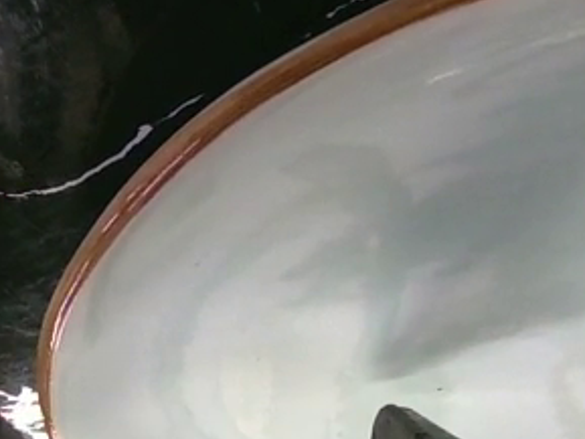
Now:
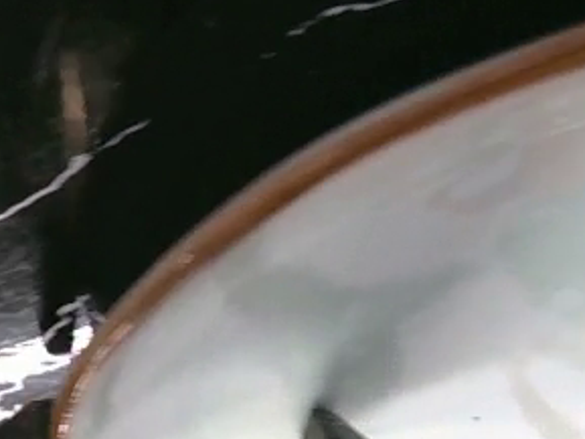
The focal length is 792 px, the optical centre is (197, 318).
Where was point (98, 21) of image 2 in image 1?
[164, 4]
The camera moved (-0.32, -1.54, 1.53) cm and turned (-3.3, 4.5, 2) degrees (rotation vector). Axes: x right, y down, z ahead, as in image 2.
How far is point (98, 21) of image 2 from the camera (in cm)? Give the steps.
In image 1: (164, 4)
Lens distortion: small
Without the rotation = (164, 4) rotated by (3.3, -4.5, -2) degrees = (88, -50)
Parallax in y = -50 − 21 = -71 px
Pixels from centre = -50 − 318 = -368 px
Depth = (focal length × move down − pixels from centre × move ahead) ÷ parallax = (792 × (-1.54) − (-368) × 1.53) ÷ (-71) = (-1219.68 − (-563.04)) ÷ (-71) = -656.64 ÷ (-71) = 9.2 cm
